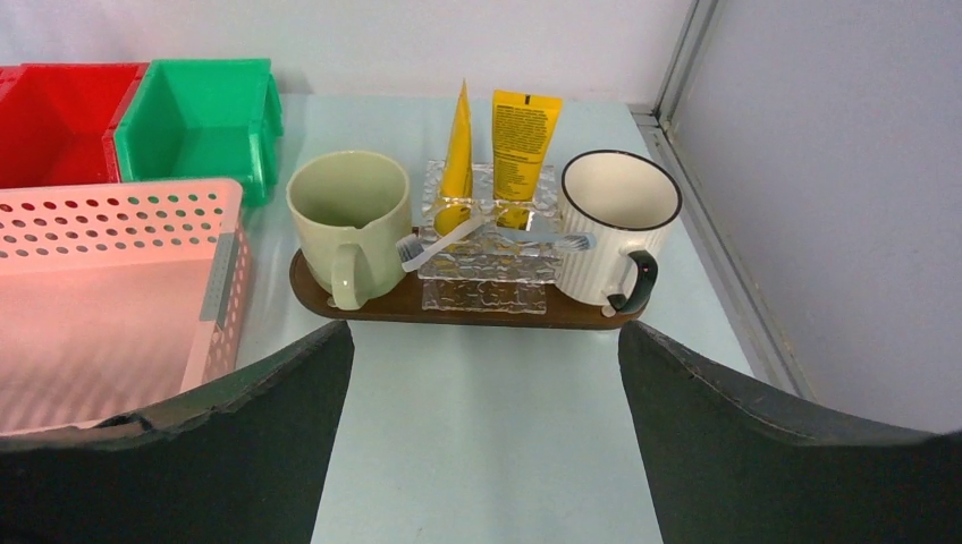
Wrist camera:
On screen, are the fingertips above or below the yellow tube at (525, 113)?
The fingertips appear below the yellow tube at (525, 113) in the image.
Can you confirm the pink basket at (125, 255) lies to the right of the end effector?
No
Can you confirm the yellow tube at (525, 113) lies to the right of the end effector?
Yes
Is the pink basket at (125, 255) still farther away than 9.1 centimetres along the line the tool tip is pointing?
Yes
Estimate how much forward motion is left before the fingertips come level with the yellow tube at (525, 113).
8.2 inches ahead.
